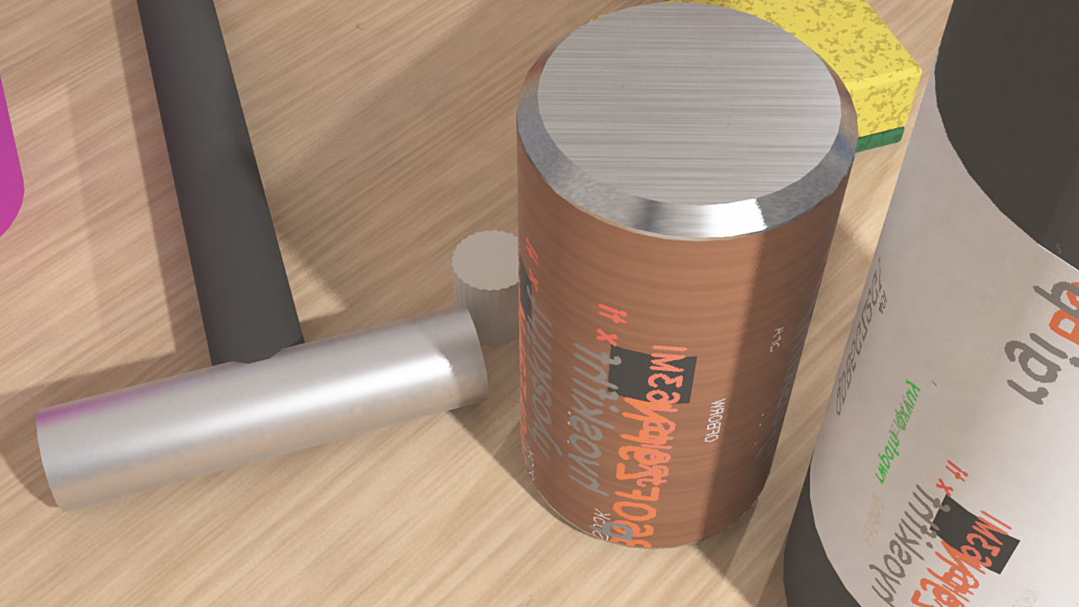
direct distance the cap at pixel (489, 284)–the surface at (722, 364)	10.0 cm
the hammer at pixel (243, 317) distance from viewpoint	33.4 cm
Distance (the surface at (717, 274), the can at pixel (670, 261))	1.0 cm
est. distance the surface at (926, 317) to the hammer at pixel (243, 317)	18.9 cm
farther of the surface at (1072, 360) and the cap at pixel (489, 284)	the cap at pixel (489, 284)
depth gap the surface at (547, 396) vs the can at pixel (670, 261)	5.5 cm
